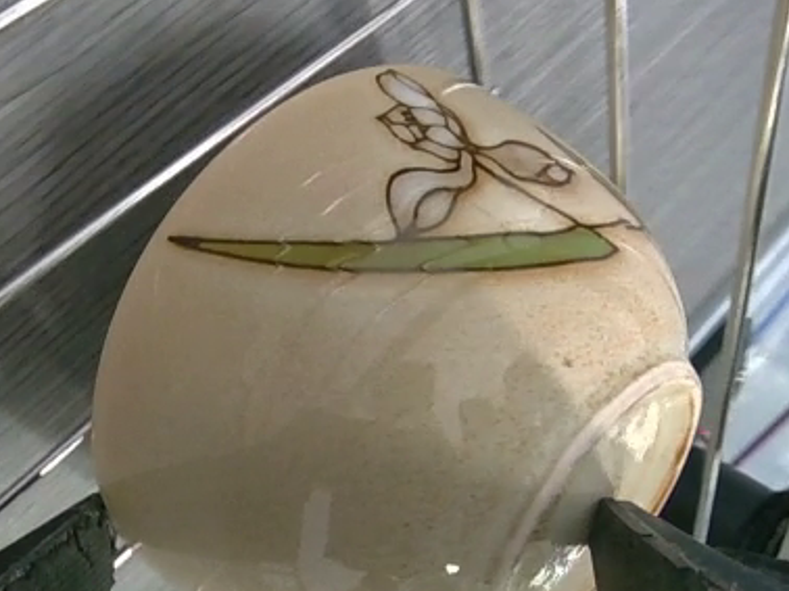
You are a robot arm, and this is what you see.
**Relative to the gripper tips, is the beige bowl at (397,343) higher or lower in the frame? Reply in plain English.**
In the frame, the beige bowl at (397,343) appears higher than the gripper tips.

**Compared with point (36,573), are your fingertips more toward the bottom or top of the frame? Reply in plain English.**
The fingertips are closer to the top edge than point (36,573).

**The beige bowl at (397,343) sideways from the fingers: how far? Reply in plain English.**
For the beige bowl at (397,343): 0.6 centimetres right.

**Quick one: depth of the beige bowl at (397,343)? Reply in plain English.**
Depth: 11.0 centimetres.

